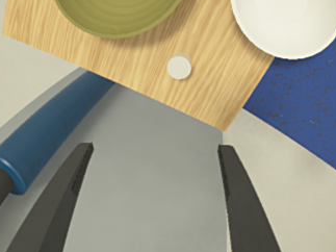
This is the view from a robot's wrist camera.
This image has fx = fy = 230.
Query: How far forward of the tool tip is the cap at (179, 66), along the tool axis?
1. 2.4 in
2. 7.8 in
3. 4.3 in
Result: 3
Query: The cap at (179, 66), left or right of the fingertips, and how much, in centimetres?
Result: right by 1.1 cm
